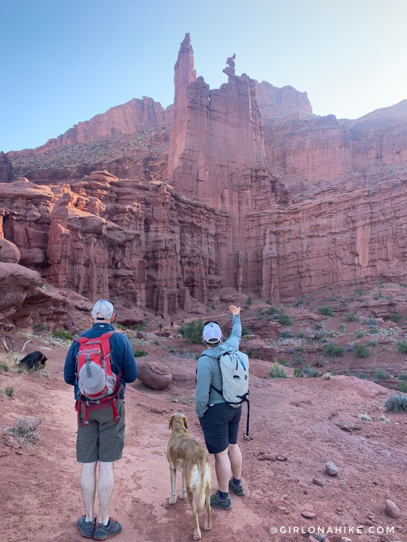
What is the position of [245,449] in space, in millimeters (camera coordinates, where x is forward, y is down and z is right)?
(5148, 2722, 633)

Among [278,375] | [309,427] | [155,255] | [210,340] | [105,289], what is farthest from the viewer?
[155,255]

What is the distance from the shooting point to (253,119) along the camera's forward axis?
51.2 m

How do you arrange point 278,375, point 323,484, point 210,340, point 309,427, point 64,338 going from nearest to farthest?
point 210,340 → point 323,484 → point 309,427 → point 278,375 → point 64,338

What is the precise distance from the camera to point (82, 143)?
241ft

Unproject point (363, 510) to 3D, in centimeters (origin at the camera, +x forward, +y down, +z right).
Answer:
(351, 248, 166)

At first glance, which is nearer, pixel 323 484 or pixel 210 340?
pixel 210 340

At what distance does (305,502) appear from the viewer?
359 cm

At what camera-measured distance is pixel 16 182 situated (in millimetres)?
25359

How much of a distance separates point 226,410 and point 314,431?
364cm

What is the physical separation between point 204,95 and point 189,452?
5189 cm

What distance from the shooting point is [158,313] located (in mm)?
32094

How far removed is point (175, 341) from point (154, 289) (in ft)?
40.9

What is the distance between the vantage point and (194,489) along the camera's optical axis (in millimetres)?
2855

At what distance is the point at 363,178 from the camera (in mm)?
51750

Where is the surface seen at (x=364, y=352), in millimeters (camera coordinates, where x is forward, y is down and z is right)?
(17750, 4296, 8466)

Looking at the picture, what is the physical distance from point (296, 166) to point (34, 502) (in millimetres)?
68862

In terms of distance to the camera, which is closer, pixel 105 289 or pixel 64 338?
pixel 64 338

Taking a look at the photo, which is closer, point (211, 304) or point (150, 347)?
point (150, 347)

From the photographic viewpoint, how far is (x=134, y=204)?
32750 mm

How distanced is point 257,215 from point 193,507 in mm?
43865

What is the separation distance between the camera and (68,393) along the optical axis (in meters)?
7.16

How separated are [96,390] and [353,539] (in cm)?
260
